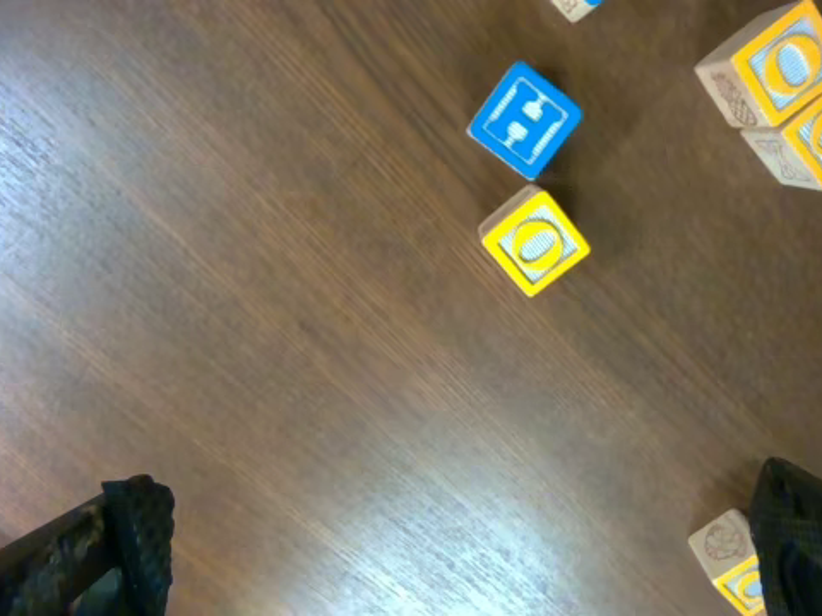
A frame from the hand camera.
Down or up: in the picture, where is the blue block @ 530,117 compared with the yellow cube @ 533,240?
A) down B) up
B

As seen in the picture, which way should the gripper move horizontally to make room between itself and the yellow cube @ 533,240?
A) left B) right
A

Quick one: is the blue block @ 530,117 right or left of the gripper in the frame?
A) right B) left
A

